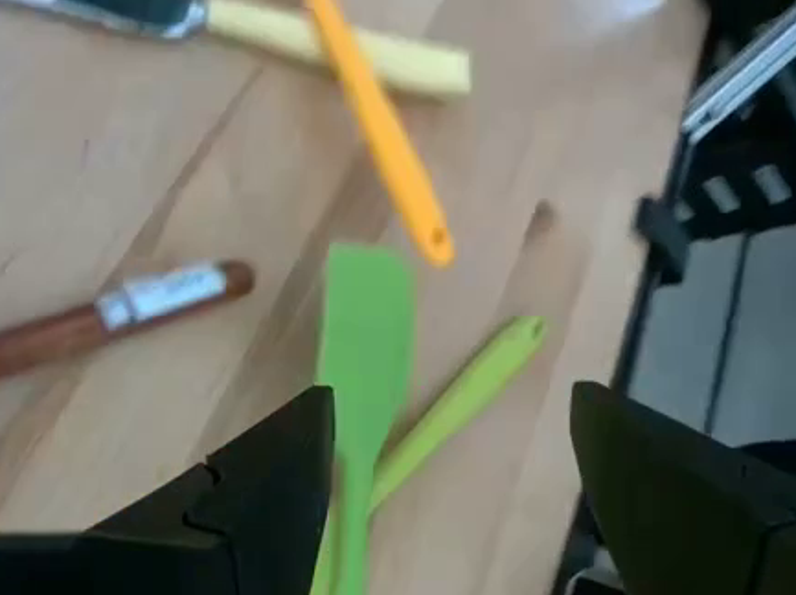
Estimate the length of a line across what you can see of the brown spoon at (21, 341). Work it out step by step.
Actual span: about 1.1 cm
Edge pixels: (16, 325), (30, 367)
Apparent span = sqrt((30 - 16)^2 + (367 - 325)^2) = 44 px
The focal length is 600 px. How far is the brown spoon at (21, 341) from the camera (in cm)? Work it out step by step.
Depth = focal length * actual span / apparent span = 600 * 1.1 / 44 = 15.0 cm
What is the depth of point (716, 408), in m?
2.17
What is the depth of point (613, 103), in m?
0.34
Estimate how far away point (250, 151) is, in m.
0.20
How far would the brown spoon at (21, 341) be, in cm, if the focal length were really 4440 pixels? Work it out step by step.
Depth = focal length * actual span / apparent span = 4440 * 1.1 / 44 = 111.0 cm
